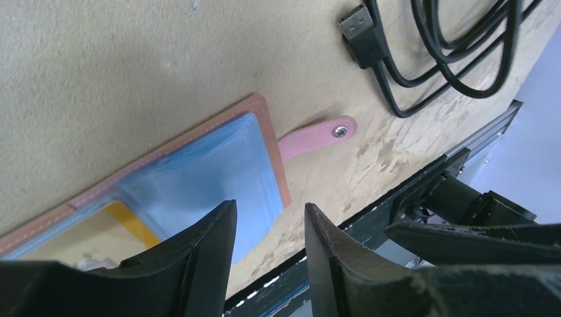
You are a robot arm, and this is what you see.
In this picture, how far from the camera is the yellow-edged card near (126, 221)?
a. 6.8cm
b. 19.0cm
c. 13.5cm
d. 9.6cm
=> c.
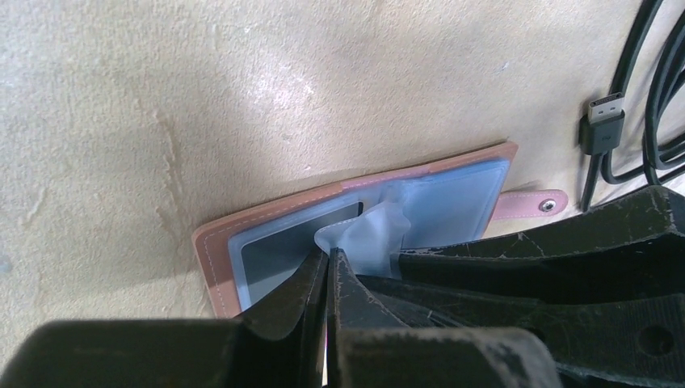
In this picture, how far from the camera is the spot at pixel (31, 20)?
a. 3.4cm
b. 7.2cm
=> b.
